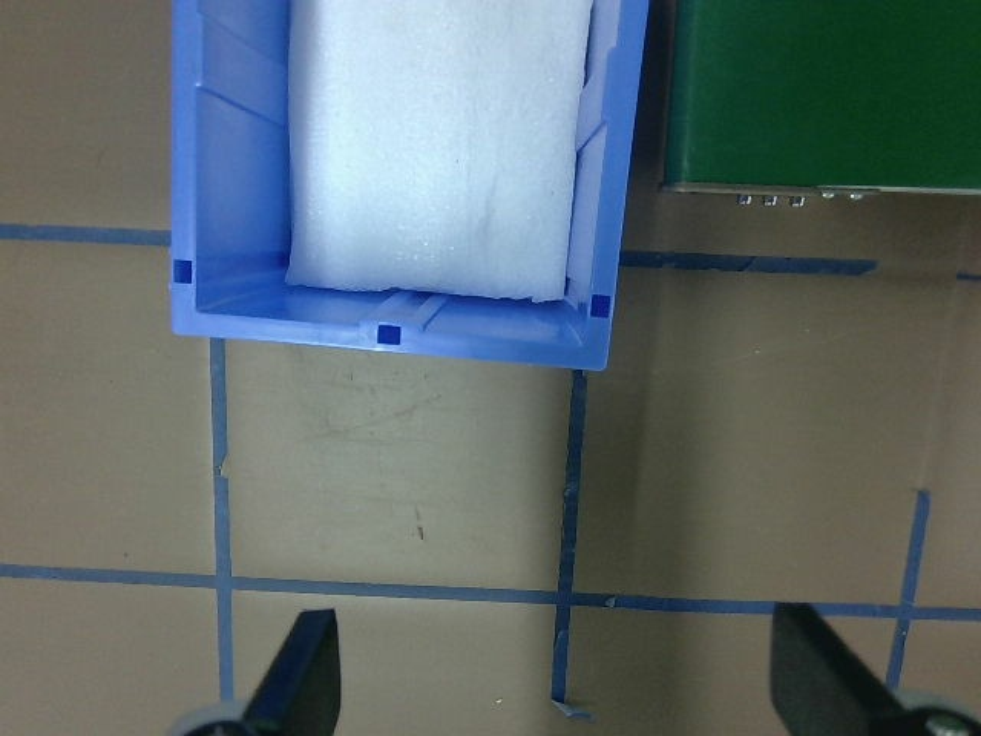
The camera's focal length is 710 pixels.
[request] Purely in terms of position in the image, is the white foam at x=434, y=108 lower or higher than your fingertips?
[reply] higher
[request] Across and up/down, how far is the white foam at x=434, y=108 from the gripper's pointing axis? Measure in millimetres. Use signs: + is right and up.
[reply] -49, 178
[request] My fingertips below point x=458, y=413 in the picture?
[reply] yes
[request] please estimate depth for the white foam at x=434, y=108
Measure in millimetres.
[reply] 403
